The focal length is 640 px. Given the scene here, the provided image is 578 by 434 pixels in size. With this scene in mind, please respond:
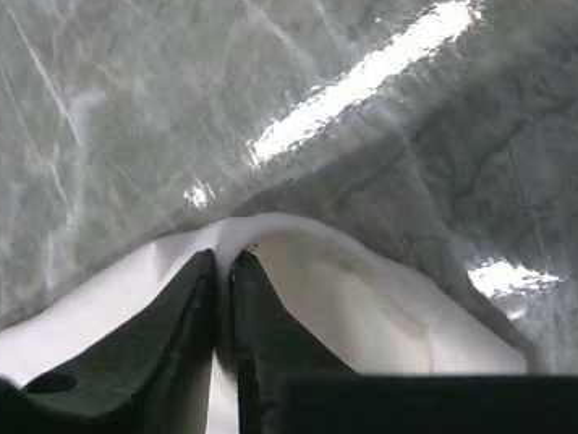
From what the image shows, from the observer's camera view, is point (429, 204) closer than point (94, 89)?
Yes

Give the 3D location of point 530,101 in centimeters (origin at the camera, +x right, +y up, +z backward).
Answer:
(4.5, 2.2, -12.2)

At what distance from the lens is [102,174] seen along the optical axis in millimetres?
198

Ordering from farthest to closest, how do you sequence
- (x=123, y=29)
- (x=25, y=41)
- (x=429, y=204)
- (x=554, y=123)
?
(x=25, y=41)
(x=123, y=29)
(x=429, y=204)
(x=554, y=123)

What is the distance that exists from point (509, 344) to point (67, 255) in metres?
0.155

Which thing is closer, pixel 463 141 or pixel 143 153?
pixel 463 141

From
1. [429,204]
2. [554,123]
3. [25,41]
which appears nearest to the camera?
[554,123]

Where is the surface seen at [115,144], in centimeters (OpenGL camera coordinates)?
(-5.2, 2.2, -18.9)

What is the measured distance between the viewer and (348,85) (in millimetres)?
140

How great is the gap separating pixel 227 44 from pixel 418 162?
0.054 metres

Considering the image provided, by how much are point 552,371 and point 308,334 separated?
7.6cm

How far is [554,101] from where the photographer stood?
120 mm

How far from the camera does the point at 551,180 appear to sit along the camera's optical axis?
0.127 metres

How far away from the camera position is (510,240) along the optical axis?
137 mm

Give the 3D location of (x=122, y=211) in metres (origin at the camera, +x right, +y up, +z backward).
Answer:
(-0.054, 0.002, -0.201)

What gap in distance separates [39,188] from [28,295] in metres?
0.060

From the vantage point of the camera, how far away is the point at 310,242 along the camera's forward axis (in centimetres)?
15.5

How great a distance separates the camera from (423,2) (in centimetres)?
12.4

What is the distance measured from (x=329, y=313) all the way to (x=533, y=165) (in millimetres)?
59

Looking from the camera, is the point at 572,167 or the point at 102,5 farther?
the point at 102,5

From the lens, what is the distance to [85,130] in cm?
19.3

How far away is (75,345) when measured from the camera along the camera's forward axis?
0.775 ft

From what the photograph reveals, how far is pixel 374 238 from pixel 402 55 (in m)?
0.045
